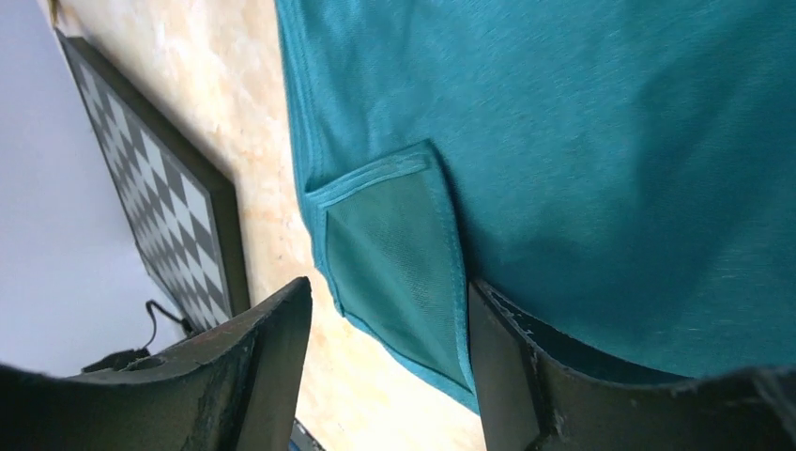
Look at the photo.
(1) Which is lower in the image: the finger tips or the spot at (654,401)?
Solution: The spot at (654,401)
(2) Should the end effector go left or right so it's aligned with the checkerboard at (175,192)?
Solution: Left
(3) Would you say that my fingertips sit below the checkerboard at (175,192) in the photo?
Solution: Yes
